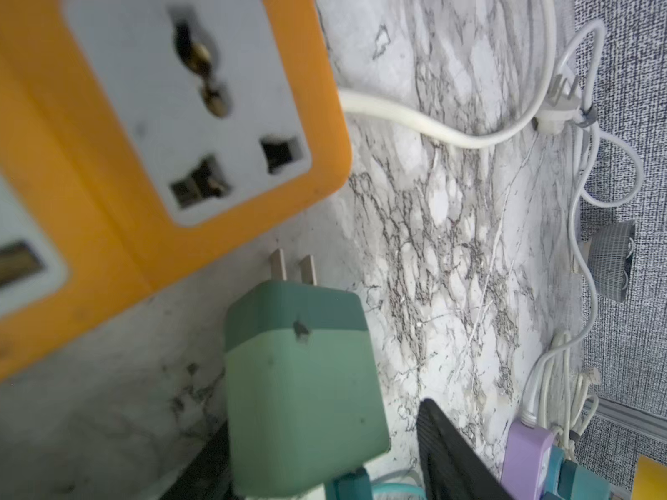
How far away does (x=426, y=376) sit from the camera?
0.170 m

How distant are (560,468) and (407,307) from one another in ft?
1.352

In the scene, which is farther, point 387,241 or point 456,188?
point 456,188

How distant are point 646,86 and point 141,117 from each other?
0.540 meters

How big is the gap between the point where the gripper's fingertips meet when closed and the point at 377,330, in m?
0.049

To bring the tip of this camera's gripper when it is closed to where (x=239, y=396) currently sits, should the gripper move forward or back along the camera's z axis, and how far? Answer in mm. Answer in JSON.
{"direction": "back", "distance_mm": 30}

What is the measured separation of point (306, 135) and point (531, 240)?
292 millimetres

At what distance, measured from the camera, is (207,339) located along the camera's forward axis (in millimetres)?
83

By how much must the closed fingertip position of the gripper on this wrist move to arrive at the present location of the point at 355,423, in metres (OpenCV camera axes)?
(0.007, -0.011, -0.025)

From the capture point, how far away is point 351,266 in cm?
11.9

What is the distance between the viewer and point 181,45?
47mm

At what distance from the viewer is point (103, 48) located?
4.0 cm

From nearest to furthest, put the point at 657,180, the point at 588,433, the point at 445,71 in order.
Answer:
the point at 445,71, the point at 657,180, the point at 588,433

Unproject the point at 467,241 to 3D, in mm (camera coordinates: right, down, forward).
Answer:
(89, -5, 188)

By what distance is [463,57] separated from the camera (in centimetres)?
16.1

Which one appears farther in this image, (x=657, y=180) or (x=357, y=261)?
(x=657, y=180)

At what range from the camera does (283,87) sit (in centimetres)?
6.1

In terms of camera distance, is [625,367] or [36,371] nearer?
[36,371]

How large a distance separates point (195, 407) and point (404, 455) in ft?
0.440

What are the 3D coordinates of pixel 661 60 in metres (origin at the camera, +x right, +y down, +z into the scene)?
(0.378, -0.206, 0.332)

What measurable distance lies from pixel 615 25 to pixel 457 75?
34.5 cm

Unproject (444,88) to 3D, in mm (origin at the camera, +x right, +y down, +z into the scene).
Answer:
(59, -80, 152)

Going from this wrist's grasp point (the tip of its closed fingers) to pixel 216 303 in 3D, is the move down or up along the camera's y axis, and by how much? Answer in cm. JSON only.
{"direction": "up", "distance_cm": 3.7}

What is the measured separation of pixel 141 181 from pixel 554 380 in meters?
0.551

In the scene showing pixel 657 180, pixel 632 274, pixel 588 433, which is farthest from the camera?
pixel 588 433

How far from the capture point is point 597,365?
64.2 centimetres

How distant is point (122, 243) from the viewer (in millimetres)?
45
